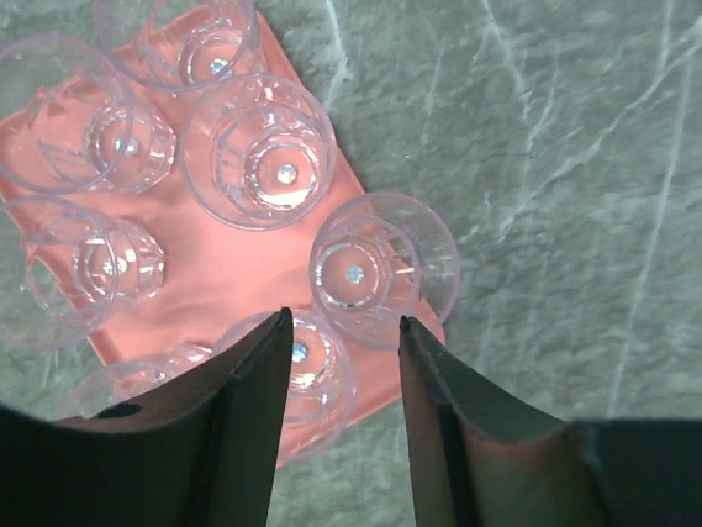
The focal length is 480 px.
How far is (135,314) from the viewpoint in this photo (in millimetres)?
353

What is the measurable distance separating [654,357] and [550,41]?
245mm

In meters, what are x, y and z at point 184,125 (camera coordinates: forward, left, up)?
(0.344, 0.118, 0.098)

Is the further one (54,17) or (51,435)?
(54,17)

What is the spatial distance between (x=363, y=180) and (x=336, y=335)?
11.3 cm

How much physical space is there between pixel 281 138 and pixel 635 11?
0.27m

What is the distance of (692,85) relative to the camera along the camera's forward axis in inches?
13.49

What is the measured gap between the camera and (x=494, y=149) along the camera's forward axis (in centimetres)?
34.7

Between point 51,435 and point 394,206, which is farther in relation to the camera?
point 394,206

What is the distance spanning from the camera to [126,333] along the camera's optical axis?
35.4 centimetres

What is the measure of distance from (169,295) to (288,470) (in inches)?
6.15

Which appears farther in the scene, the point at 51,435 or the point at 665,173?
the point at 665,173

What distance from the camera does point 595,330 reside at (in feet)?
1.15

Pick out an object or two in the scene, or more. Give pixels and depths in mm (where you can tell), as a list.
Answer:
- glasses [258, 153]
- pink tray [220, 283]: 351 mm

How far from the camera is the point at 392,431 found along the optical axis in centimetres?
35.7

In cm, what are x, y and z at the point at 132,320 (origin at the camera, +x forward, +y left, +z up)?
(35.3, 15.8, -4.1)

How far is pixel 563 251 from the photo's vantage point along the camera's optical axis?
0.35m

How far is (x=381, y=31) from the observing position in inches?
13.56
